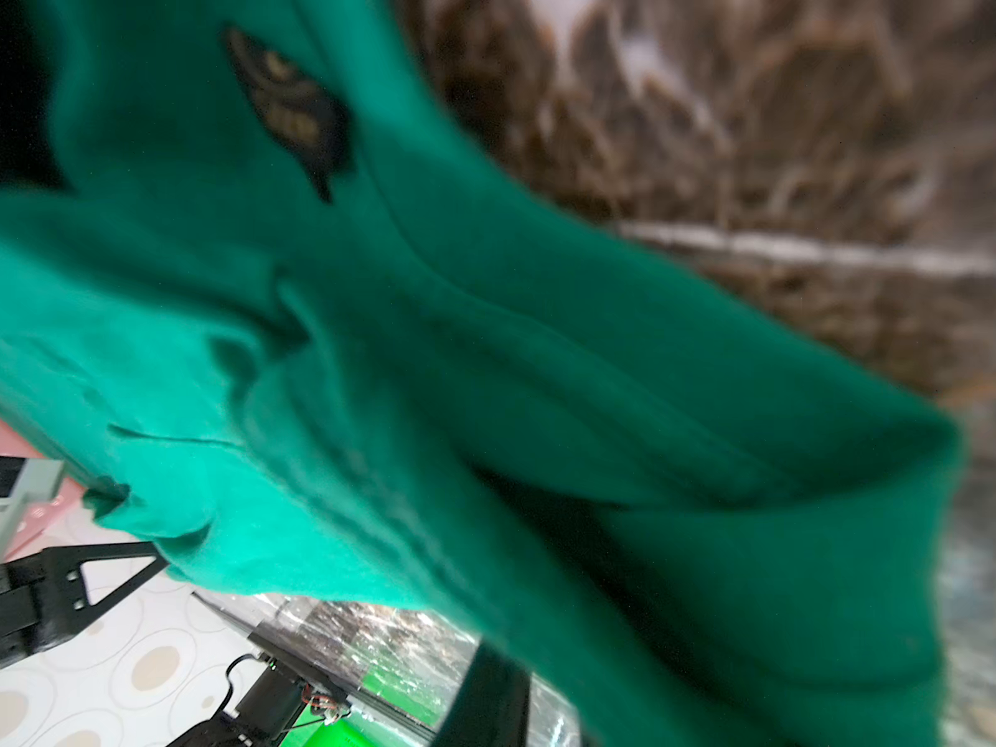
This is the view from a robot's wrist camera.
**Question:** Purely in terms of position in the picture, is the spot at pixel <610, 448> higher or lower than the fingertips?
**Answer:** Higher.

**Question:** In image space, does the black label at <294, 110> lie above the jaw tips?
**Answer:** Yes.

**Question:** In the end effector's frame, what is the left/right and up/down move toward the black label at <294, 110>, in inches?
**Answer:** 1.3 in left, 3.6 in up.

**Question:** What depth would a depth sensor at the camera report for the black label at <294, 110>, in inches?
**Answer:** 2.1 in.

